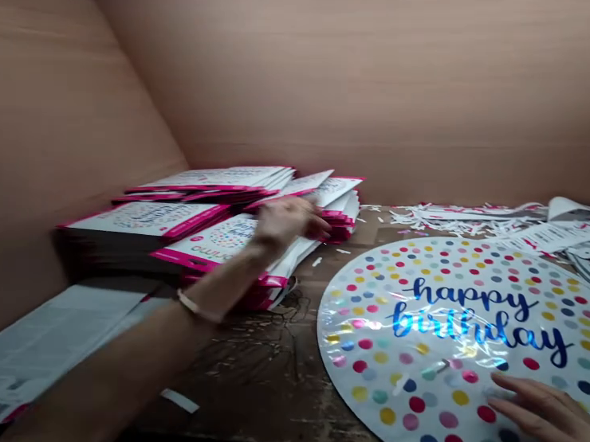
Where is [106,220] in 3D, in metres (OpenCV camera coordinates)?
(-0.276, 0.002, 0.475)

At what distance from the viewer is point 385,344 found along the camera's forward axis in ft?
0.933

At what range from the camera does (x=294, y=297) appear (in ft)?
1.307

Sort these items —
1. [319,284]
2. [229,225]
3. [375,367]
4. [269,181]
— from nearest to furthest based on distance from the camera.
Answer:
1. [375,367]
2. [319,284]
3. [229,225]
4. [269,181]

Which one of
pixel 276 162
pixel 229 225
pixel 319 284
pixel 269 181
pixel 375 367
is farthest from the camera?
pixel 276 162

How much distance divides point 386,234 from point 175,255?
37.5cm

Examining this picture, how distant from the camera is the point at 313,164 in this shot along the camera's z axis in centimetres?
65.7

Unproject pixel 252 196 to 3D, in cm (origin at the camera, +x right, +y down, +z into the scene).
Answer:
(-7.1, -5.7, 49.9)

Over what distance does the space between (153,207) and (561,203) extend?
32.72 inches

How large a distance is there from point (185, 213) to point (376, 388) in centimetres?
42.7

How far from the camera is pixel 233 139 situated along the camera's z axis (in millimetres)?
704

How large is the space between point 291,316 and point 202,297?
0.169 metres

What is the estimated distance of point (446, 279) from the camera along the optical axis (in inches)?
14.27

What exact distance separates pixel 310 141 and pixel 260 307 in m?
0.498

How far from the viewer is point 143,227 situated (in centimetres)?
44.0

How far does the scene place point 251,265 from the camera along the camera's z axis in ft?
0.867

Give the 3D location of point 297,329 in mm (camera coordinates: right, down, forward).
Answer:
(4, 198, 341)

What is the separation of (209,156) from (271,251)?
578mm

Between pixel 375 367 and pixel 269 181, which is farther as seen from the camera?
pixel 269 181

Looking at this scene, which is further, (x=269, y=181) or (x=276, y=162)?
(x=276, y=162)

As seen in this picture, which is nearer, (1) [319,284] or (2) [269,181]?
(1) [319,284]

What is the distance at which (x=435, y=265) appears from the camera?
39.6 cm

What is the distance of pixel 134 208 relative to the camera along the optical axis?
0.518m
